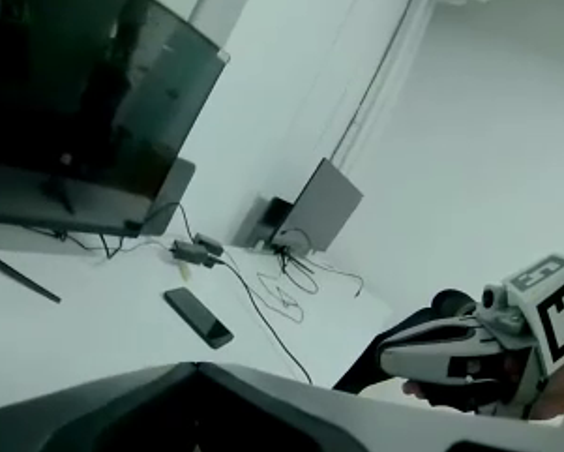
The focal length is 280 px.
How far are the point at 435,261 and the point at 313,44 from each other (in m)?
1.379

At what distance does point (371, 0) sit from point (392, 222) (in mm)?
1224

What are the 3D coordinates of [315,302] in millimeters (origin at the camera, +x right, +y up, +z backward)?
(134, -290, -1089)

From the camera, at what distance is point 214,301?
661 mm

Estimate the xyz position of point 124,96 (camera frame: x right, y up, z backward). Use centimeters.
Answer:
(-20.4, 18.2, -32.4)

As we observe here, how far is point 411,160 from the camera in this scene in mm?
1791

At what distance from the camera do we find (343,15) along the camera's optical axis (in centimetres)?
109.9

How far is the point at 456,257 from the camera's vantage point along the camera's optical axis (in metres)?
1.679

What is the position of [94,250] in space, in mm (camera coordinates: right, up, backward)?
(-406, -55, -528)

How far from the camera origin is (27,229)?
424 mm

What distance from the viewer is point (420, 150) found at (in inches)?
69.94

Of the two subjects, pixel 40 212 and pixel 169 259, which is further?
pixel 169 259

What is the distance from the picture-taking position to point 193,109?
0.425 meters

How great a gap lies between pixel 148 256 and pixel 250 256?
0.525 m

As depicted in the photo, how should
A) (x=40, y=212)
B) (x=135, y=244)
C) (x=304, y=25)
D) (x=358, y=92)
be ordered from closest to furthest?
(x=40, y=212)
(x=135, y=244)
(x=304, y=25)
(x=358, y=92)

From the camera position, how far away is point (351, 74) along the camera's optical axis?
139.6 centimetres

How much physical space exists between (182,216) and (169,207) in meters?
0.168

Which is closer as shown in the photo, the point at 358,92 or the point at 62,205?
the point at 62,205

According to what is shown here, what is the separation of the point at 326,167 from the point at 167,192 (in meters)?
0.605

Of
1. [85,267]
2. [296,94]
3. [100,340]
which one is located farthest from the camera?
[296,94]

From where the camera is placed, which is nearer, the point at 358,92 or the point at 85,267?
the point at 85,267

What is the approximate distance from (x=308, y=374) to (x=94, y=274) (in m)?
0.522

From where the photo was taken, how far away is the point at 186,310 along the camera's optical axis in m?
0.540
